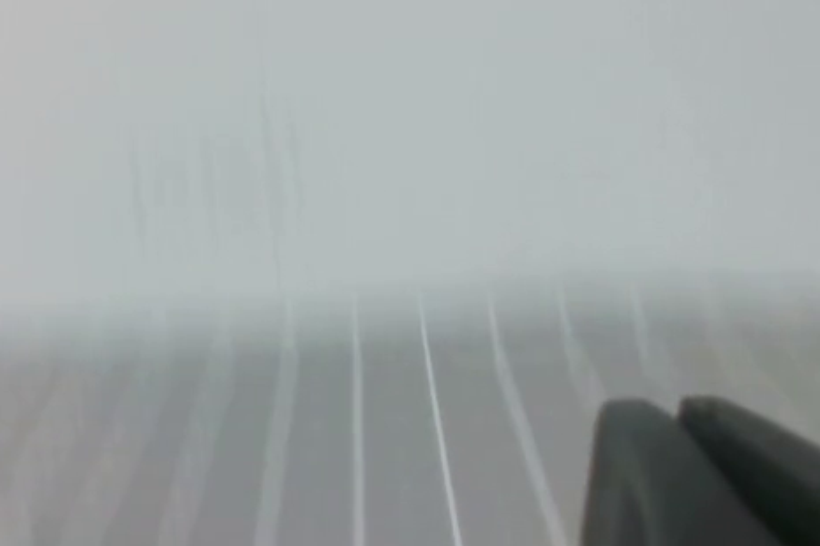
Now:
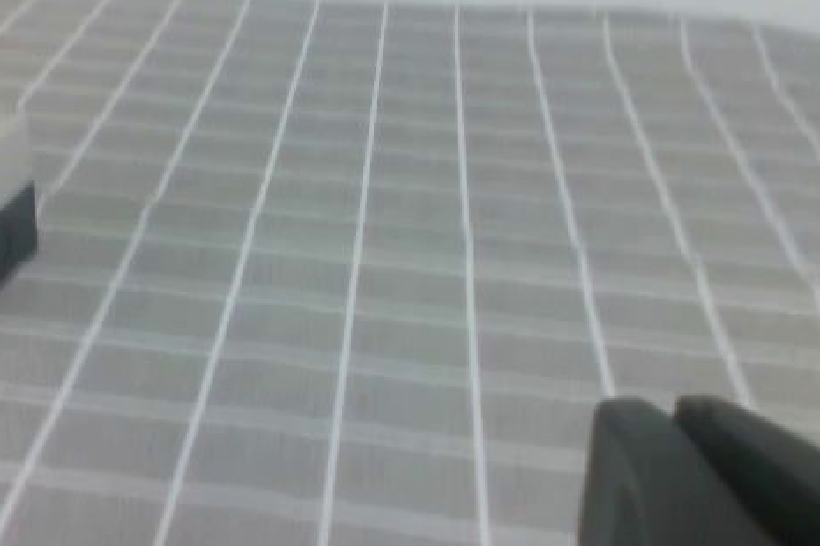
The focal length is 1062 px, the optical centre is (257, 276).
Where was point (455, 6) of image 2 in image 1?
[425, 318]
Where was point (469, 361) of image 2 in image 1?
out of view
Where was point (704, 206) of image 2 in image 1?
hidden
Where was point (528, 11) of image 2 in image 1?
[492, 315]
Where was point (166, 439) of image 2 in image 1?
out of view
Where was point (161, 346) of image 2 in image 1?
out of view
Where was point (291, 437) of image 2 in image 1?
out of view
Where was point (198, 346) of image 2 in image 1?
out of view
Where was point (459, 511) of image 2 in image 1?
out of view
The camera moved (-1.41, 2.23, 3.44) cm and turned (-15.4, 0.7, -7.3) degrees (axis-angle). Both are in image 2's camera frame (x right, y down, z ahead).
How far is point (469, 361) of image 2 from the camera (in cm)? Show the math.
In image 1: out of view, so can't triangulate
Depth by eye: about 39.3 cm
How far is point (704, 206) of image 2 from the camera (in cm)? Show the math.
In image 1: hidden, so can't triangulate
Depth by eye: about 49.8 cm
